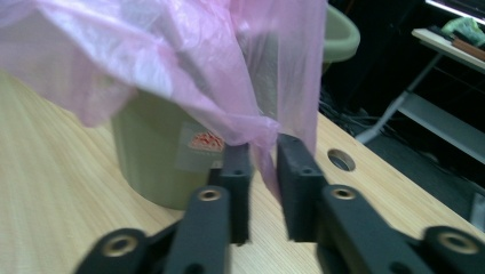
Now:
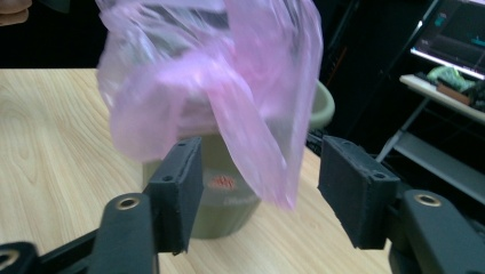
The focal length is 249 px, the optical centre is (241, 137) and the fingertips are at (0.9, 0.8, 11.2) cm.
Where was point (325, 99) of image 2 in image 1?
[346, 29]
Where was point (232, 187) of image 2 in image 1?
[221, 147]
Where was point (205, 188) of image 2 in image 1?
[181, 148]
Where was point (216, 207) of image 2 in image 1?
[202, 173]
